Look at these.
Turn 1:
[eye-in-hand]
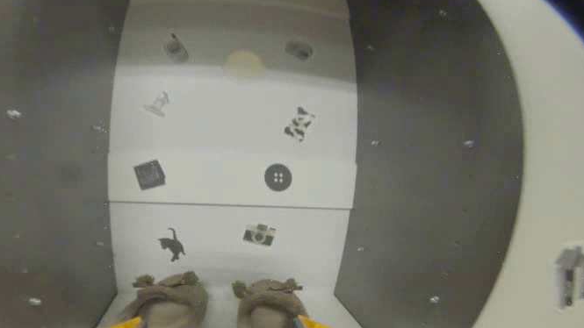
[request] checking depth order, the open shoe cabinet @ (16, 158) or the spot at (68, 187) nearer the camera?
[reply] The open shoe cabinet @ (16, 158)
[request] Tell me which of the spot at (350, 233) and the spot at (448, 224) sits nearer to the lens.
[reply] The spot at (448, 224)
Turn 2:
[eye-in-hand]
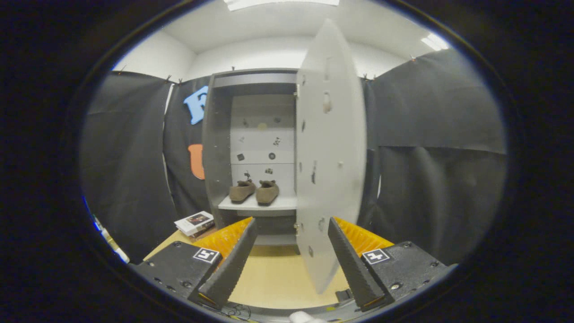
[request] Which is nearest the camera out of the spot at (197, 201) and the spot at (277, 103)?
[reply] The spot at (277, 103)
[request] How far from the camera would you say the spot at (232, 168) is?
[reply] 0.785 meters
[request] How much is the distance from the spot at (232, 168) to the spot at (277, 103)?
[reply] 0.497 meters
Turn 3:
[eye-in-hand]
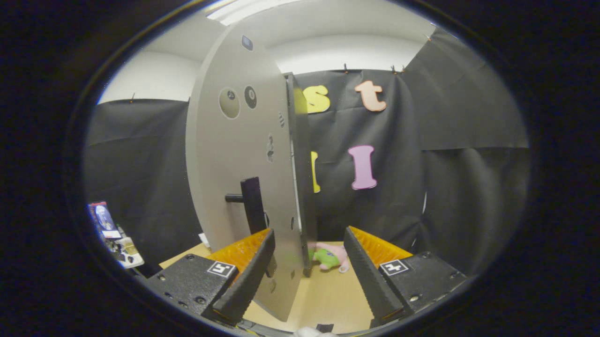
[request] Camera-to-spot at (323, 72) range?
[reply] 0.910 meters
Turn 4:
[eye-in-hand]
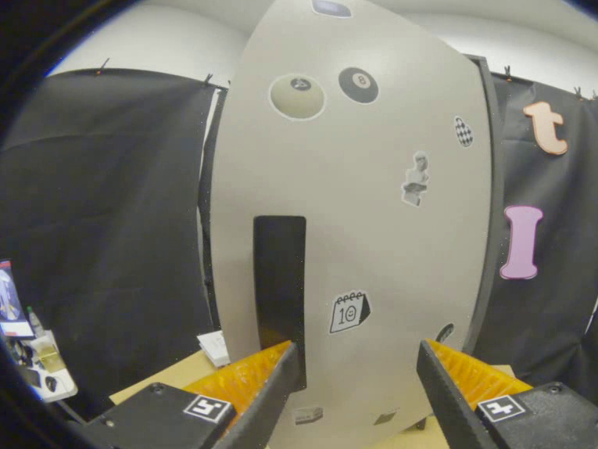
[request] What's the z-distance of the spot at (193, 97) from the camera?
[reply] 1.176 meters
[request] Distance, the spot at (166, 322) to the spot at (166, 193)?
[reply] 0.677 meters
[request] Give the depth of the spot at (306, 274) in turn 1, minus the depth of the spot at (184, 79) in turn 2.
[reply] -0.498 meters
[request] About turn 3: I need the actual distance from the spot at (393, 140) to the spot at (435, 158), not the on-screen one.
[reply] 0.322 meters
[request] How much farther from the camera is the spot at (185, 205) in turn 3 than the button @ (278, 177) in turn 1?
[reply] 0.606 meters
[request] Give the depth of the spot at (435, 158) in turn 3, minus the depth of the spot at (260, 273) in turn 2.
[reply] 0.197 meters
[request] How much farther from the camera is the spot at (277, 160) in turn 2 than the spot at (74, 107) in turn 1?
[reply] 0.583 meters
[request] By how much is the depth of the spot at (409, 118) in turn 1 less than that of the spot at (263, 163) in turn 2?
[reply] 0.492 meters
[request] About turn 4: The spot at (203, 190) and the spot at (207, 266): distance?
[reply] 0.412 meters
